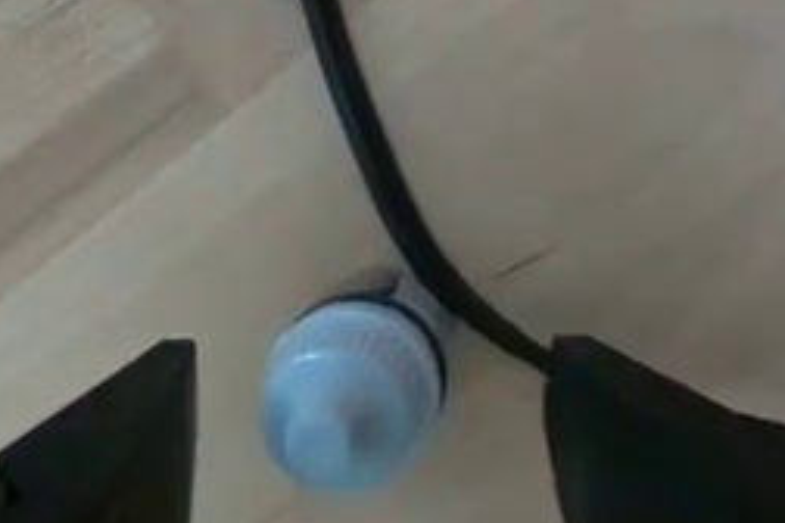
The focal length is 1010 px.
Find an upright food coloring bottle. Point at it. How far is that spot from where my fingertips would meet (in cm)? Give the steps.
Where the fingertips would meet: pixel (342, 381), depth ≈ 11.0 cm
Upright food coloring bottle: pixel (350, 390), depth ≈ 9.6 cm
Forward = object depth - fingertip depth = 9.6 - 11.0 = -1.4 cm
Right of the fingertips ≈ 0.0 cm
Down from the fingertips ≈ -0.1 cm
Distance = √(forward² + right² + down²) = √((-1.4)² + 0.0² + (-0.1)²) = 1.4 cm
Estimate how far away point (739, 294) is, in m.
0.12
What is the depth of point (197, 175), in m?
0.13
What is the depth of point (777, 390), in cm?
11.8
